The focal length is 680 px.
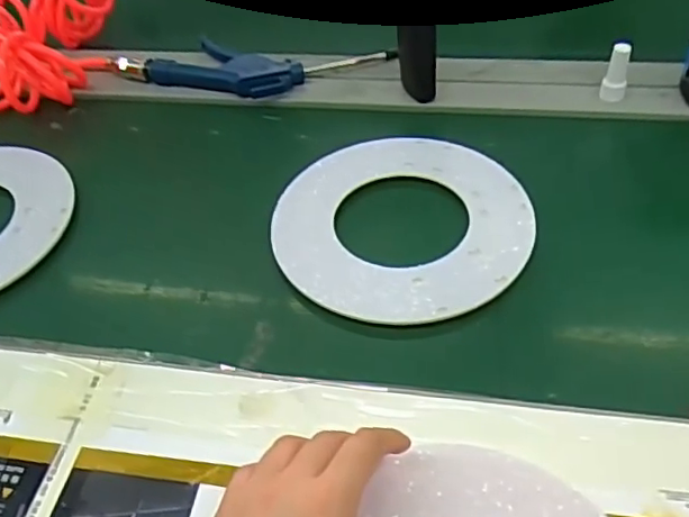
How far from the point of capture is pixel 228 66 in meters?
0.66

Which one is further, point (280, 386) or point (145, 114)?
point (145, 114)

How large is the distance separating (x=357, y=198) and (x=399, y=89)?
148mm

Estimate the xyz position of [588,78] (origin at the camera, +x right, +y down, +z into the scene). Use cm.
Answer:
(21.8, -16.2, 60.8)

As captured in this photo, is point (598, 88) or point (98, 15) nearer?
point (598, 88)

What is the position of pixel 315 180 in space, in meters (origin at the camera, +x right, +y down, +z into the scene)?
(-0.023, -0.062, 0.540)

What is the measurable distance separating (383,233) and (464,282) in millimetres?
107

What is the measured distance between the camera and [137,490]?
15.09 inches

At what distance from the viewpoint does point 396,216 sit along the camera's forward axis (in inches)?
21.69

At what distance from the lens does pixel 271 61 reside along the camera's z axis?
2.157 feet

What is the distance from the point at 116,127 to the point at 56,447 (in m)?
0.34

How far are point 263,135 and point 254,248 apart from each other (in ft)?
0.45

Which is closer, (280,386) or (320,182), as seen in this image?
(280,386)

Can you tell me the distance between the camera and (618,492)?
360 mm

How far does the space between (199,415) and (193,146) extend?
0.30m

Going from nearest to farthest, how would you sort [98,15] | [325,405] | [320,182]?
[325,405]
[320,182]
[98,15]

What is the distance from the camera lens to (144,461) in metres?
0.40

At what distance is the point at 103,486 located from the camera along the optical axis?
0.39m

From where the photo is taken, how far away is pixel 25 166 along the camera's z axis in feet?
1.90

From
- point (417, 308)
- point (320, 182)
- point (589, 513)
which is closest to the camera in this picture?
point (589, 513)

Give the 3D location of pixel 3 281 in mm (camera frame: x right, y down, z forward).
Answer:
(-250, 17, 498)

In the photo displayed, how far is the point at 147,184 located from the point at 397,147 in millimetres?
226

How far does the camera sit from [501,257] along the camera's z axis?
1.569 feet
